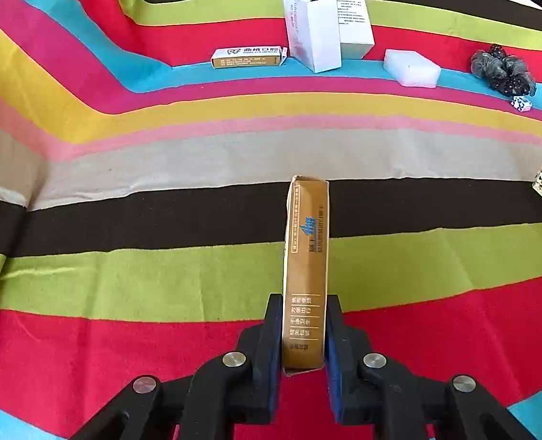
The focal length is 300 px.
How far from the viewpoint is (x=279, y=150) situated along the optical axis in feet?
0.65

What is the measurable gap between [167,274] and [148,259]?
0.02m

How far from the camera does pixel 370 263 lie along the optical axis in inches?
5.46

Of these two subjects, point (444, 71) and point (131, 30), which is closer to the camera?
point (131, 30)

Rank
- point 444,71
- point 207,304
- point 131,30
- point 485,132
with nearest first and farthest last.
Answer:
point 207,304 → point 485,132 → point 131,30 → point 444,71

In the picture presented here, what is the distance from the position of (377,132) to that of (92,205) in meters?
0.21

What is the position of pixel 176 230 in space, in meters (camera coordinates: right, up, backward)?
(-0.053, -0.006, -0.159)

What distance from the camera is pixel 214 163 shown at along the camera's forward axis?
193mm

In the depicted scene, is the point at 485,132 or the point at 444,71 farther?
the point at 444,71

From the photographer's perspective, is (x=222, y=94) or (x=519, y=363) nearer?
(x=519, y=363)

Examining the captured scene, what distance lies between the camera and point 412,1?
0.28 meters

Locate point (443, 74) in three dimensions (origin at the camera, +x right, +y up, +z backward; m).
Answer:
(0.220, 0.194, -0.303)

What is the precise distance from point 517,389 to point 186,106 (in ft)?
1.03

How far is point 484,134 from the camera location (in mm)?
214

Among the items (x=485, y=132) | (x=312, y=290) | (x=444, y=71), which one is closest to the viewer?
(x=312, y=290)

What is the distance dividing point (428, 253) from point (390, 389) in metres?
0.10

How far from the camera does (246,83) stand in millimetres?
274

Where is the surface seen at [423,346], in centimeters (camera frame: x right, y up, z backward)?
(6.6, -5.6, -10.9)

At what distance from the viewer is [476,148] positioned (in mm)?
199

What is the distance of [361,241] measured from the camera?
147 mm

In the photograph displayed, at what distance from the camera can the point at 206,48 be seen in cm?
32.5

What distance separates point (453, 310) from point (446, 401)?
7.5cm

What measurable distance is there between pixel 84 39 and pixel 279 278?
28.0 cm
